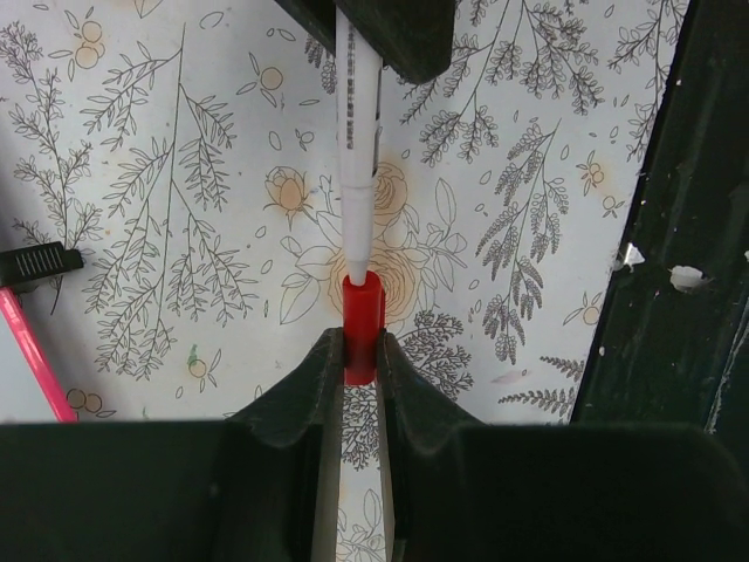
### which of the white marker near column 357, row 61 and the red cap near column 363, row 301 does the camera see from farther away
The red cap is the more distant one.

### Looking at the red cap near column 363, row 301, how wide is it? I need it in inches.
0.5 inches

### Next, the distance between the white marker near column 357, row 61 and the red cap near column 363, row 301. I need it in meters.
Around 0.062 meters.

